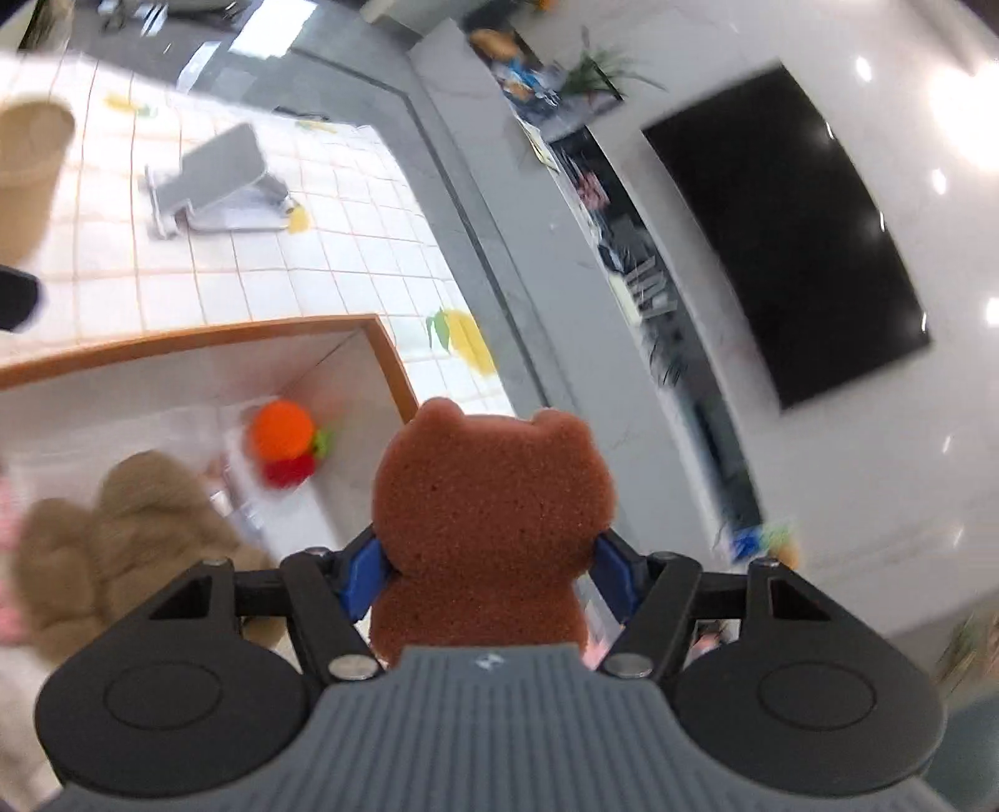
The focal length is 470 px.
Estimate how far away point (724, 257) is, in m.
1.45
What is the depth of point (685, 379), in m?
1.70
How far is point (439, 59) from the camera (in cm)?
166.8
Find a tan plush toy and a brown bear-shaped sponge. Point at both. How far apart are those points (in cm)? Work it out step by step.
Tan plush toy: pixel (147, 506), depth ~ 13.9 cm
Brown bear-shaped sponge: pixel (491, 511), depth ~ 12.5 cm
Difference across the image ~ 13.0 cm
Depth difference = 13.9 - 12.5 = 1.4 cm
Straight-line distance = sqrt(difference across the image**2 + depth difference**2) = sqrt(13.0**2 + 1.4**2) = 13.1 cm
